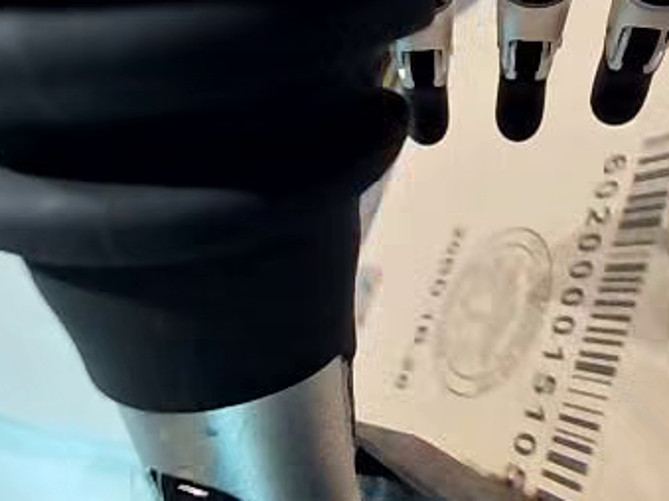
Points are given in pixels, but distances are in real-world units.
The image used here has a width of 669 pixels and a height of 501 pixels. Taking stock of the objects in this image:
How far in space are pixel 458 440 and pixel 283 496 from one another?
0.442ft

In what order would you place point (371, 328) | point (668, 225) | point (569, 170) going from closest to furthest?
point (668, 225)
point (569, 170)
point (371, 328)

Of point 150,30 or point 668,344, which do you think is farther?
point 668,344

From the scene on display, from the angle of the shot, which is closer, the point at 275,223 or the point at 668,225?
the point at 275,223

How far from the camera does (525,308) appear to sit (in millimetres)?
191

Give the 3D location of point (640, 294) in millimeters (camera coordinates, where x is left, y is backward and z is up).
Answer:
(-81, -149, -12)

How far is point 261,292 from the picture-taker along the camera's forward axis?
60 millimetres

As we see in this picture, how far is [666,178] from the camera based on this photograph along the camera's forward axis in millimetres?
158

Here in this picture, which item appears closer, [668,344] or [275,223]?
[275,223]

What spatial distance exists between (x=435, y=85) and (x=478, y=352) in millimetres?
99

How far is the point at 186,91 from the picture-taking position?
0.159 ft

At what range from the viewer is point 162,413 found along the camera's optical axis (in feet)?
0.217

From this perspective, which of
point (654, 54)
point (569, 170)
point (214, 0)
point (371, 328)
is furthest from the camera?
point (371, 328)

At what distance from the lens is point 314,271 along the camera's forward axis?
2.42 inches

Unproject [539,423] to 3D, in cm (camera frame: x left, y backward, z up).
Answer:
(-5.9, -16.3, -4.9)

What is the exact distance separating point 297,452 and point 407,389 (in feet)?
0.570

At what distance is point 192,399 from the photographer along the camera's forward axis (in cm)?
6.5

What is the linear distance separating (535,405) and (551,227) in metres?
0.063

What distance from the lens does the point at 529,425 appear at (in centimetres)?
16.6

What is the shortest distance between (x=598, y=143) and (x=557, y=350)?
74 millimetres

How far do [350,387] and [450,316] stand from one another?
0.527 feet

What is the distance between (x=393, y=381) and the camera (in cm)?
25.0

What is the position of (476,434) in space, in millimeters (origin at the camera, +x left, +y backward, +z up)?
(-46, -186, -59)
